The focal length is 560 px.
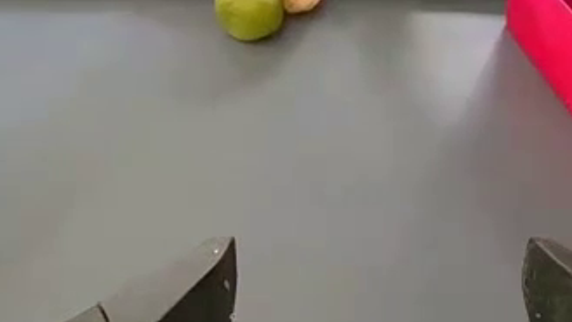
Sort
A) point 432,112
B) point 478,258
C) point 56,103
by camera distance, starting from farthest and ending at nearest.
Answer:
point 56,103, point 432,112, point 478,258

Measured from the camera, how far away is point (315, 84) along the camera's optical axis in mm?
417

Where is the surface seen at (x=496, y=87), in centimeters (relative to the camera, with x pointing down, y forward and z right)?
(-5.3, 40.0, 15.4)

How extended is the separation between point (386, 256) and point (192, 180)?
0.13 meters

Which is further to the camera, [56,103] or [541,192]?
[56,103]

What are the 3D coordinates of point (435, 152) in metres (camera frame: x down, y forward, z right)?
(-0.006, 0.365, 0.099)

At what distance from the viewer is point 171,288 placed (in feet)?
0.27

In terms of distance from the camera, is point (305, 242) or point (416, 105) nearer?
point (305, 242)

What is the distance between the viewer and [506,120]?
379mm

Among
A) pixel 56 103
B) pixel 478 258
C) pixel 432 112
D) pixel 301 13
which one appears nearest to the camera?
pixel 478 258

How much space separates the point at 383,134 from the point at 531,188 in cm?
10.2

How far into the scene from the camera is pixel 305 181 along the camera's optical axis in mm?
359

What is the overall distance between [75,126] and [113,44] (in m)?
0.09

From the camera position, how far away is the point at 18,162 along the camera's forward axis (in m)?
0.39

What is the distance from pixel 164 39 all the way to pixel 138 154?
122 mm

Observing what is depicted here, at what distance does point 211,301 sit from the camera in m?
0.09

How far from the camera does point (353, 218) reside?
0.34 m

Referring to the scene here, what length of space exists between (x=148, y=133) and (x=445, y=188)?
0.670 feet

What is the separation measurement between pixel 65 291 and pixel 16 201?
0.08m

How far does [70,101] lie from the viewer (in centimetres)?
42.3

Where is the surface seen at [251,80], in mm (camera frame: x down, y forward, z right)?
(-59, 423, -25)

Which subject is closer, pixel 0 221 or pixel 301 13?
pixel 0 221

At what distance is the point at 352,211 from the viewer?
341 mm
